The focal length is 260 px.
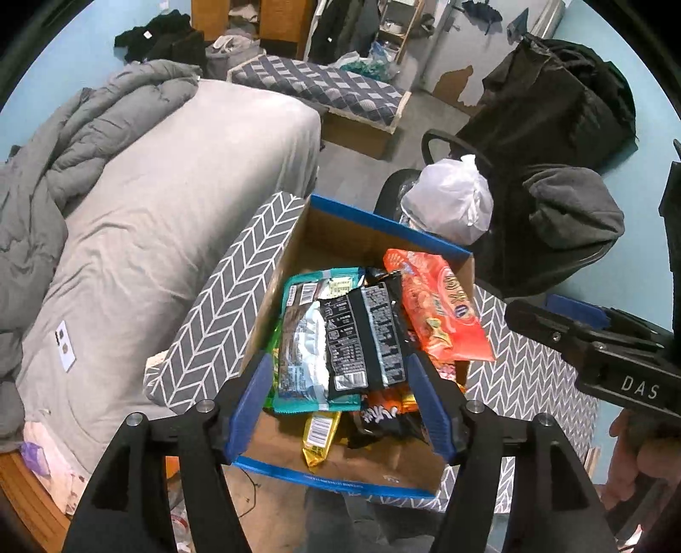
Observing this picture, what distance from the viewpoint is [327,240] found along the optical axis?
372mm

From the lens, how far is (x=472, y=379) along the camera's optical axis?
1.210 feet

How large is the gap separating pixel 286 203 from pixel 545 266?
59.3cm

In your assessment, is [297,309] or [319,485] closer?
[319,485]

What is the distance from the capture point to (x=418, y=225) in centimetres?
68.4

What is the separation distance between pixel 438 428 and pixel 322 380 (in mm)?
169

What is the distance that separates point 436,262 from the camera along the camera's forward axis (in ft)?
0.92

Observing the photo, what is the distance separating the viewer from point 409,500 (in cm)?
27.7

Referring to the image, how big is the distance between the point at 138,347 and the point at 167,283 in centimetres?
19.5

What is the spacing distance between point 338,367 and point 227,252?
0.817ft

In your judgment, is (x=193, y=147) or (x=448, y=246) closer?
(x=448, y=246)

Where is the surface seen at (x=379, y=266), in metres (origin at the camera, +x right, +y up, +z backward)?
(0.061, 0.030, -0.395)

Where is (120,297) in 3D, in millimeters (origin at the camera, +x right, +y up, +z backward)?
(-600, -30, -531)

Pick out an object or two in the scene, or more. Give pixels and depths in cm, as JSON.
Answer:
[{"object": "teal packet", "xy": [302, 340], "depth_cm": 25.8}, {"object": "white plastic bag", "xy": [451, 200], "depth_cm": 60.7}, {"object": "black packet", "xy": [366, 336], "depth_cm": 23.1}, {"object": "grey sheet", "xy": [170, 213], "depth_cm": 64.7}, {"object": "orange bag", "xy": [439, 306], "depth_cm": 24.5}, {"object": "patterned bench", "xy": [324, 85], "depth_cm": 118.2}]

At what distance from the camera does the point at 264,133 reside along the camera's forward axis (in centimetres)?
82.8

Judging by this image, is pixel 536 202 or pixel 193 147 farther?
pixel 193 147

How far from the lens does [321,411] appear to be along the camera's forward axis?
0.24m

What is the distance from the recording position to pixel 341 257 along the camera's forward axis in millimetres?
397
